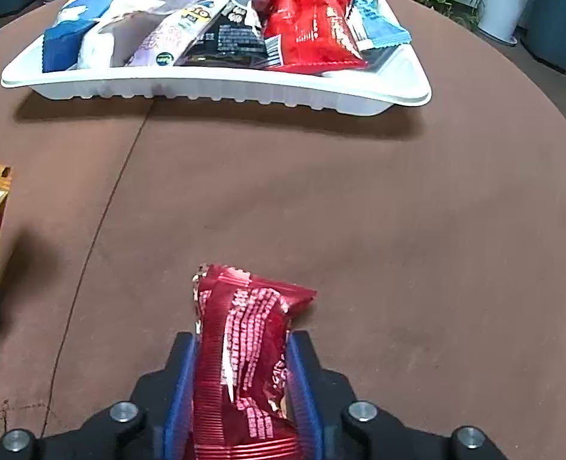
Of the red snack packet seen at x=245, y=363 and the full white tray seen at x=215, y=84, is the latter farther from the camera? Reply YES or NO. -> YES.
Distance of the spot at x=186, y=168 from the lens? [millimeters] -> About 161 mm.
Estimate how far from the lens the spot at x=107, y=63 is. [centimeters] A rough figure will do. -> About 18 cm.
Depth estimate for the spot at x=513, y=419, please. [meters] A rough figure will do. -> About 0.11 m.
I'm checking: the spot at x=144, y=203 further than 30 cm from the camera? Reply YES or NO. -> NO.
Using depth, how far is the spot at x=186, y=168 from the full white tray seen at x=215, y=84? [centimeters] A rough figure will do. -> About 5 cm.
